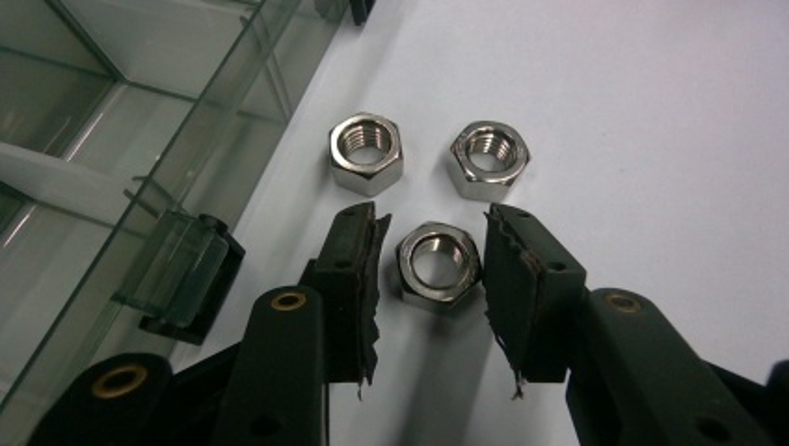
is the steel nut at (436,292) over 0.009 m wide
Answer in JSON. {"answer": true}
